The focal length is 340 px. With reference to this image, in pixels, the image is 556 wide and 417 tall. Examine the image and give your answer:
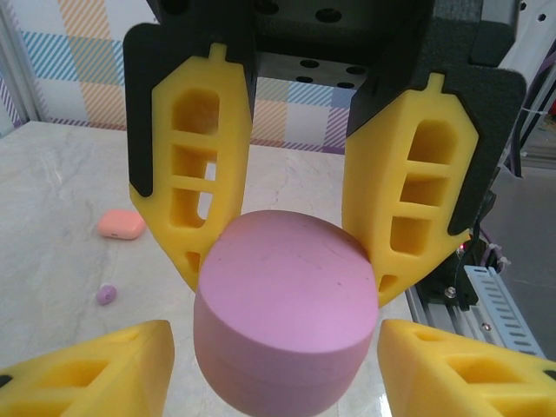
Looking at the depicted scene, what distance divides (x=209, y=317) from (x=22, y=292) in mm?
417

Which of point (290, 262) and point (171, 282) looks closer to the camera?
point (290, 262)

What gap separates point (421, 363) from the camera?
68 mm

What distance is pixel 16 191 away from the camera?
51.5 centimetres

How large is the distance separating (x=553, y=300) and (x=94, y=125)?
884 mm

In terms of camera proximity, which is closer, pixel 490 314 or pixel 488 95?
pixel 488 95

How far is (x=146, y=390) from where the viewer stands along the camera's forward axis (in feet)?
0.25

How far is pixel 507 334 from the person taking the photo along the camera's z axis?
382 mm

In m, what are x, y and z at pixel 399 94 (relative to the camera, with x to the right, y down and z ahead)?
(0.029, -0.026, 0.077)

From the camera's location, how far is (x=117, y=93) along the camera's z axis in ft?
2.35

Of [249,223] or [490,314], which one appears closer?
[249,223]

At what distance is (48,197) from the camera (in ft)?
1.67

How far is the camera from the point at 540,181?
26.41 inches

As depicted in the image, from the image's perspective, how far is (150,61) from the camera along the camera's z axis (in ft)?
0.24

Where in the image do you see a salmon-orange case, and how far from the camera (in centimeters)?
(120, 224), 45.0 centimeters

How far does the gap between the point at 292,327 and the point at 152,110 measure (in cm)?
5.5

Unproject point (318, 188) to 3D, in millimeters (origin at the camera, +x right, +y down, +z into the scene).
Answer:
(78, -37, 590)
